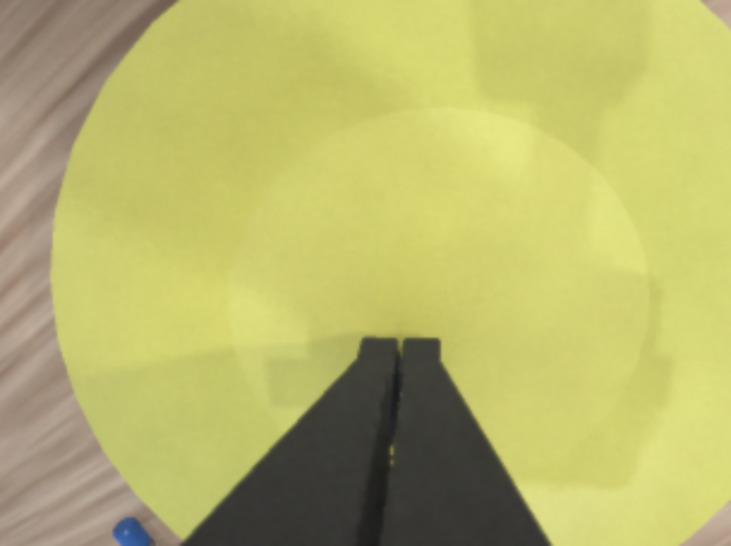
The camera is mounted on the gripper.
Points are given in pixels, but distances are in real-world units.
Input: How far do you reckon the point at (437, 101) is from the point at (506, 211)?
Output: 1.1 inches
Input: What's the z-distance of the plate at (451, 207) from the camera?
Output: 5.0 inches
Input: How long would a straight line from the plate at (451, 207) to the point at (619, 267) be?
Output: 1.6 inches
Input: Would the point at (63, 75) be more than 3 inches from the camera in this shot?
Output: yep
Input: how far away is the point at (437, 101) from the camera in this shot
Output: 4.7 inches
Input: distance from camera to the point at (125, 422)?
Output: 5.5 inches
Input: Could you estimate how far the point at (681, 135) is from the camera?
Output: 4.3 inches
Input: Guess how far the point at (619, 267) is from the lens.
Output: 5.1 inches
